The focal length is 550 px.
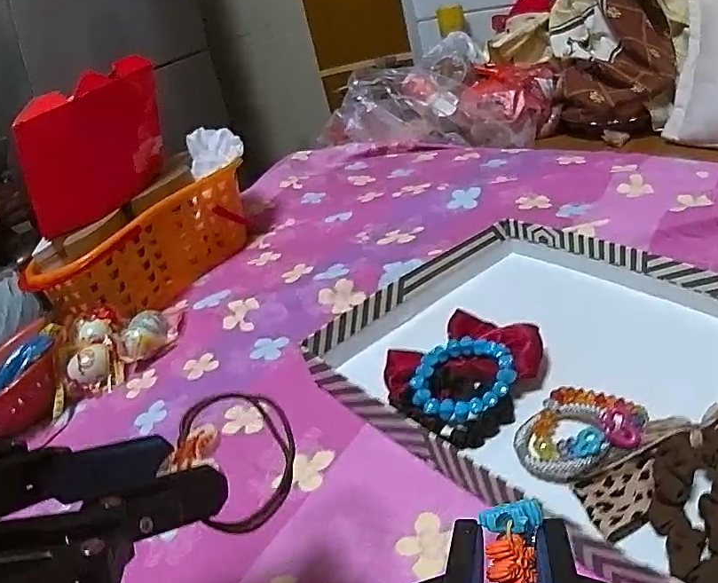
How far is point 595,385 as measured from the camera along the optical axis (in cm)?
31.4

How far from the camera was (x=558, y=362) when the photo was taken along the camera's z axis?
34.4cm

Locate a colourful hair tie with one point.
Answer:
(580,435)

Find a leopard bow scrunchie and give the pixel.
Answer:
[714,470]

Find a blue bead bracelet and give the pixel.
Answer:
(460, 382)

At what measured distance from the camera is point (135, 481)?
19.6 centimetres

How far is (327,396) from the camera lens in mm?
396

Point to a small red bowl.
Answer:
(7, 390)

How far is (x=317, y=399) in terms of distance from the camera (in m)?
0.395

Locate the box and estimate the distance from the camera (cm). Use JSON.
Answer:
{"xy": [647, 338], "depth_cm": 33.7}

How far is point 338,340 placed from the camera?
412 millimetres

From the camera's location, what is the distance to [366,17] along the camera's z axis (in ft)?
4.479

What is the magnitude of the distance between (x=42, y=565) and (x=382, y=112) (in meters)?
0.959

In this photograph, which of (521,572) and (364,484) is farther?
(364,484)

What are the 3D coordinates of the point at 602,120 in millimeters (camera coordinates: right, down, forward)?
(397, -313, 852)

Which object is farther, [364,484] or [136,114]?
[136,114]

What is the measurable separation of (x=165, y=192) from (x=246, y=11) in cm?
128.6

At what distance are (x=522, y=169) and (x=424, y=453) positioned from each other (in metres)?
0.520

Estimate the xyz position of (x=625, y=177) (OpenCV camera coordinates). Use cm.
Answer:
(29.8, -14.4, 57.6)

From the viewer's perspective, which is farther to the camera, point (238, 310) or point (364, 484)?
point (238, 310)

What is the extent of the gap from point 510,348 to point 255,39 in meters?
1.668

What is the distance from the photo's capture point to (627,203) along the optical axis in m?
0.526
